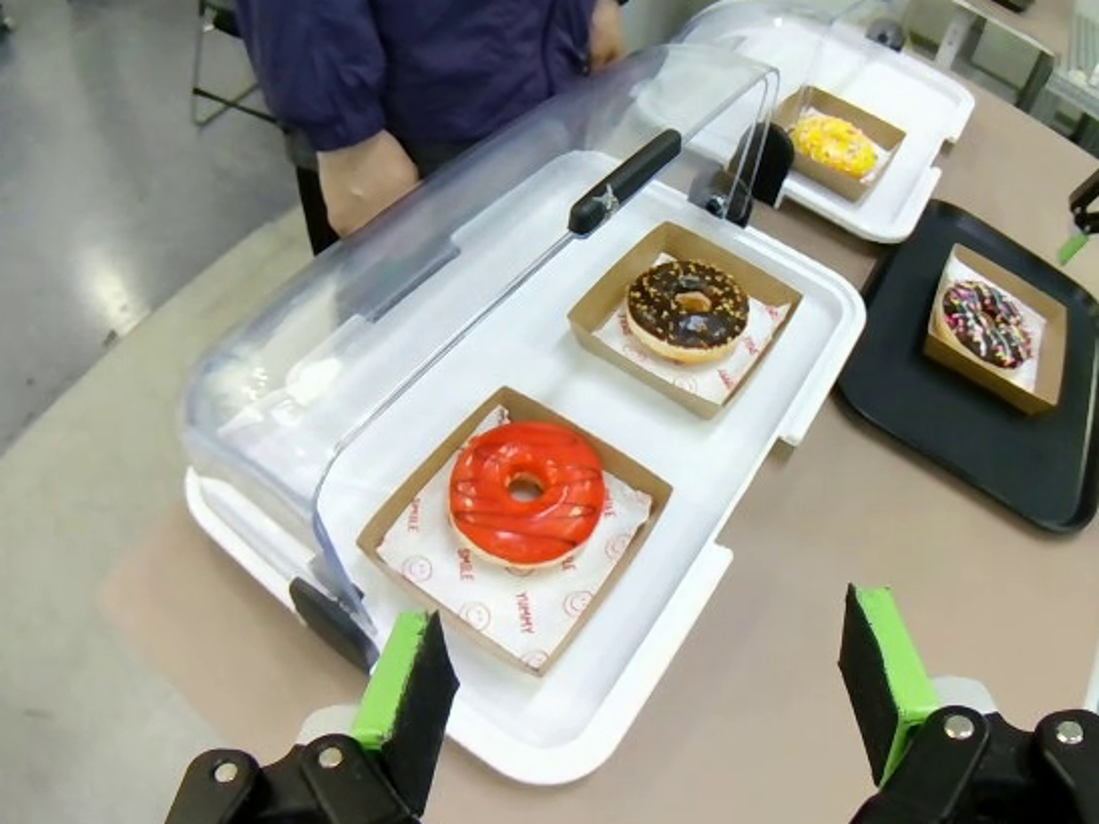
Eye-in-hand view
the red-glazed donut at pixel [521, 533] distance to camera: 0.41 m
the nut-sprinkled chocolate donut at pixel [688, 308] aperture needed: 0.09 m
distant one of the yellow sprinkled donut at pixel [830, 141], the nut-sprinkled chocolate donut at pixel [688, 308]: the yellow sprinkled donut
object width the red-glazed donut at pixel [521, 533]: 0.09 m
